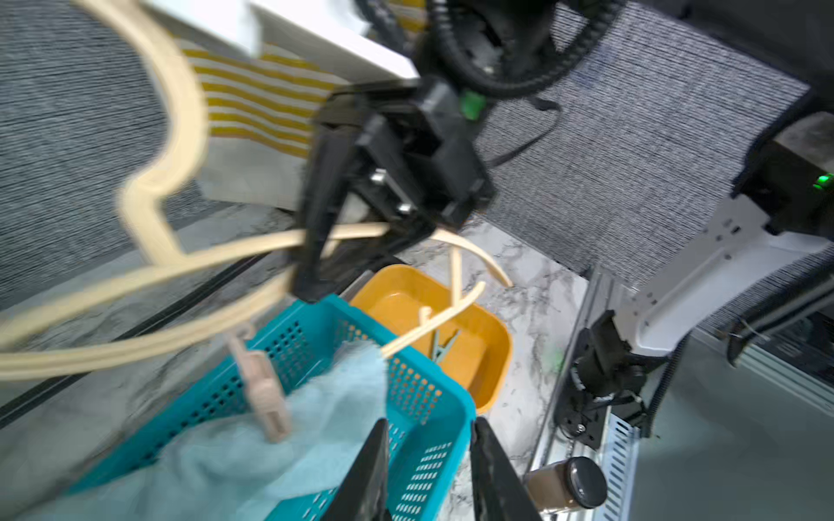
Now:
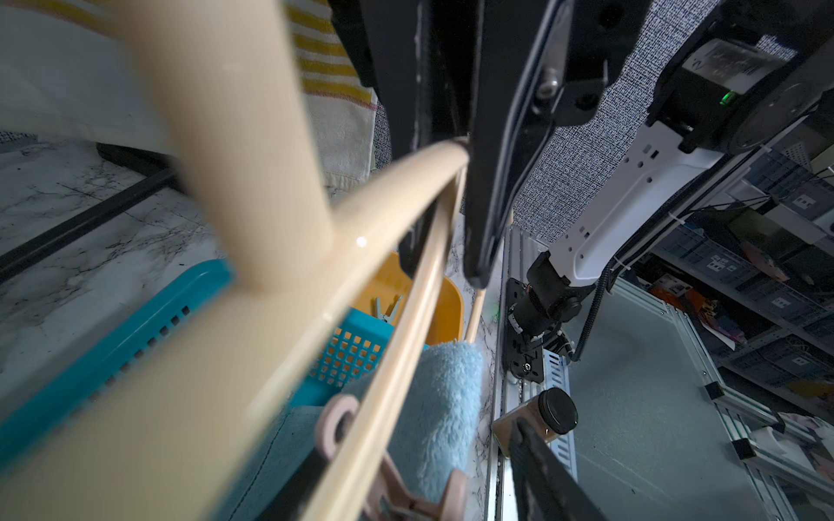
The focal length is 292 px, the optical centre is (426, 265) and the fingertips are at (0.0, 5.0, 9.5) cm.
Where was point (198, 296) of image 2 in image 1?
[305, 314]
